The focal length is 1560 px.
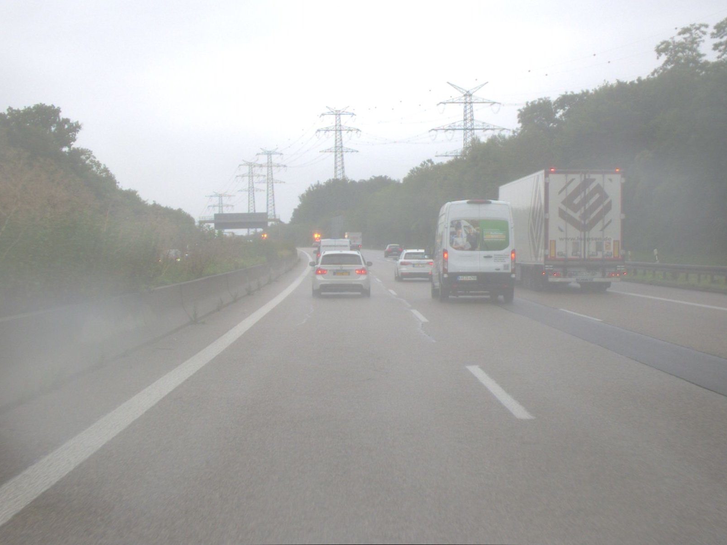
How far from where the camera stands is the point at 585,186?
48.9 metres

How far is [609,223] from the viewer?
160 feet

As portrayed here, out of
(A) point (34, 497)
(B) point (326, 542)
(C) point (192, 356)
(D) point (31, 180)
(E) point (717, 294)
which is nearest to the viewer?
(B) point (326, 542)

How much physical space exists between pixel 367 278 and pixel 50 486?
34.8 m

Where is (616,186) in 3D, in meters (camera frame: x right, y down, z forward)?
(7.96, -2.67, 48.83)

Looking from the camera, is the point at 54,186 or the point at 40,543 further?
the point at 54,186

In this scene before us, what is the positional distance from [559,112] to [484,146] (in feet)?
8.43

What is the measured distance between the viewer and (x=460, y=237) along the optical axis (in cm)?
4021

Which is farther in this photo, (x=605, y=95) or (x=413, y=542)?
(x=605, y=95)

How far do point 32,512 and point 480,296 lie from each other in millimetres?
31472

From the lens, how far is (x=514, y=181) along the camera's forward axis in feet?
161

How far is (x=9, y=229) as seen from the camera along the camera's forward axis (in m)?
18.3

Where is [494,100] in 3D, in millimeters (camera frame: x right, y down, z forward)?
(4121, -5370, 48931)

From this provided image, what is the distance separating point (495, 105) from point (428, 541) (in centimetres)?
4153

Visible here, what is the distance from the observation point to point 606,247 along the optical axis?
48.9 metres

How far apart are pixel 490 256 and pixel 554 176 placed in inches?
375

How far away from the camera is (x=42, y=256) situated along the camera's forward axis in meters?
17.4

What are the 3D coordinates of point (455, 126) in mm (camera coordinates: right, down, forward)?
(2876, -4574, 48954)

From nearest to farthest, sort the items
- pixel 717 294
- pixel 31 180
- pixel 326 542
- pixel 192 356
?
pixel 326 542 → pixel 31 180 → pixel 192 356 → pixel 717 294

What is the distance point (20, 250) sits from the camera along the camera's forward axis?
17770 millimetres

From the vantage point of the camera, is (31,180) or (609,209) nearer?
(31,180)

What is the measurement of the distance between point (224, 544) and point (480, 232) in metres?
32.5

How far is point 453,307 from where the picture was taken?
161 feet
